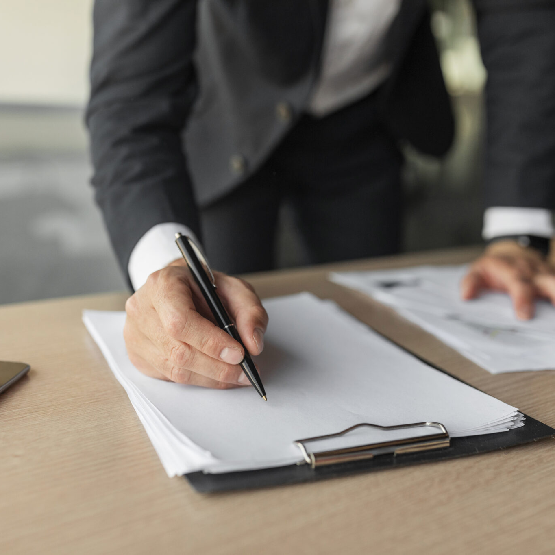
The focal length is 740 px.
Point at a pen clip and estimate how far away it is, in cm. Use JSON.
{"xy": [201, 259], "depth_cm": 53.9}
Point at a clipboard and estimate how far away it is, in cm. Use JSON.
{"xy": [374, 453], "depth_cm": 41.3}
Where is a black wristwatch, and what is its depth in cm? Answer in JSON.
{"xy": [529, 242], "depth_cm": 82.5}
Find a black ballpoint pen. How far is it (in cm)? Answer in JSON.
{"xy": [216, 303], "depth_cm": 49.2}
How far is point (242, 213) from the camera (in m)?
0.955
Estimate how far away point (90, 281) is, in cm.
118.2
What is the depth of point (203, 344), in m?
0.462
